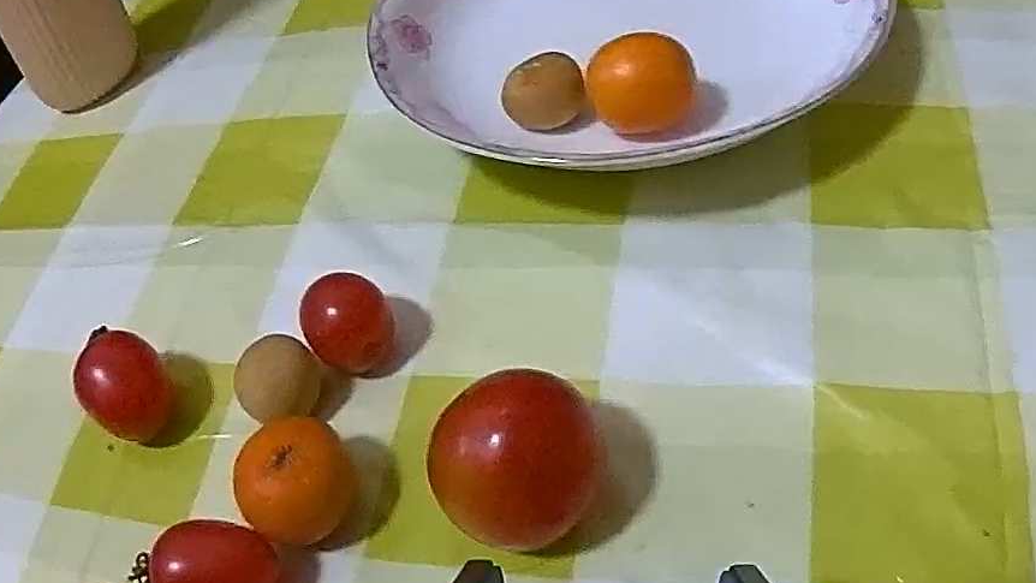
What's the actual width across the large tomato at (516,456) (mm)? No need to be exact. -> 41 mm
In terms of distance to the camera, which is greater: the large tomato at (516,456) or the tan round fruit at (275,380)? -> the tan round fruit
